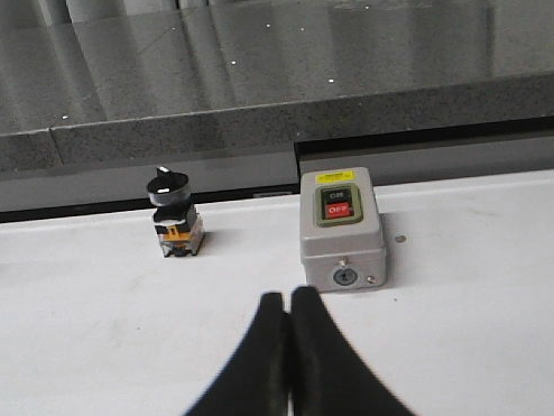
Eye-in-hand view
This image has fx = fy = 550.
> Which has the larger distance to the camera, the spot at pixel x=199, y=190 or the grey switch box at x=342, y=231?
My answer is the spot at pixel x=199, y=190.
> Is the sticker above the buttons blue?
No, it's yellow.
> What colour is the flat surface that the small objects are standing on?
The surface is white.
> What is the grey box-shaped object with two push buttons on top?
An on/off switch box
